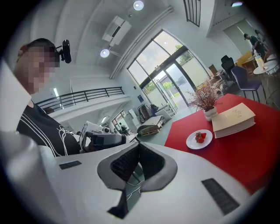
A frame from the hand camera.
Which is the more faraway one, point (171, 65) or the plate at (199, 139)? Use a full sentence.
In terms of distance to the camera, between point (171, 65) and the plate at (199, 139) the larger belongs to point (171, 65).

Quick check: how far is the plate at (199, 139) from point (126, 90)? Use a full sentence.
Going straight from the plate at (199, 139) to point (126, 90) covers 489 centimeters.

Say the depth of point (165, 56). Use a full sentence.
The distance from the camera to point (165, 56) is 291 centimeters.

